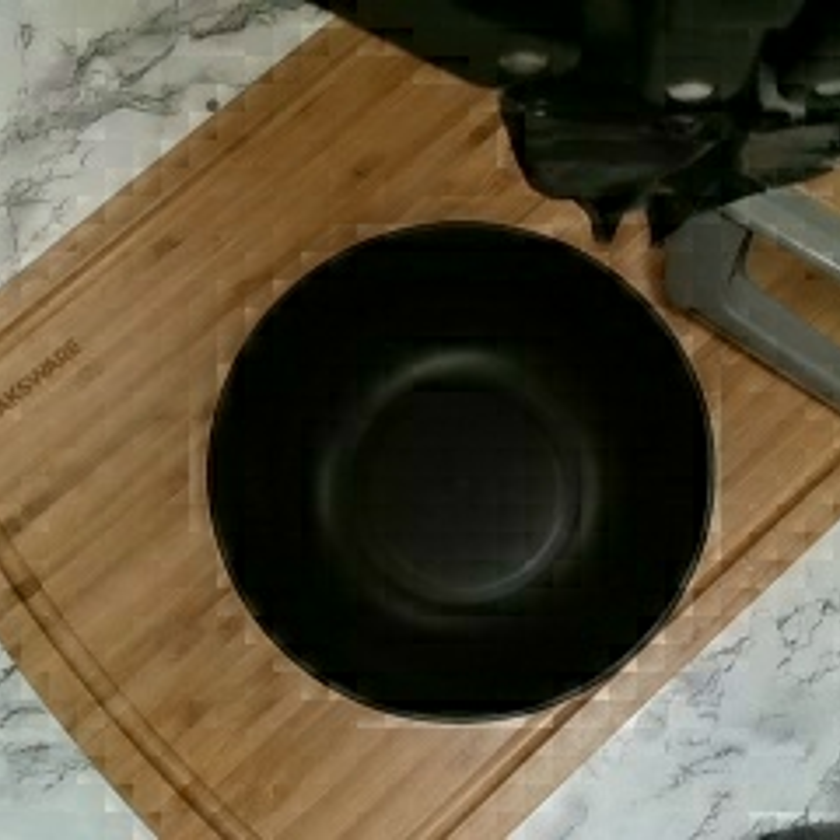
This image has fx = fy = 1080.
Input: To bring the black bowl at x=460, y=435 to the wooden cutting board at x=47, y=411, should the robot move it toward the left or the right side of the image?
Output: left
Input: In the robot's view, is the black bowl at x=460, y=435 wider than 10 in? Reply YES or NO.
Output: NO
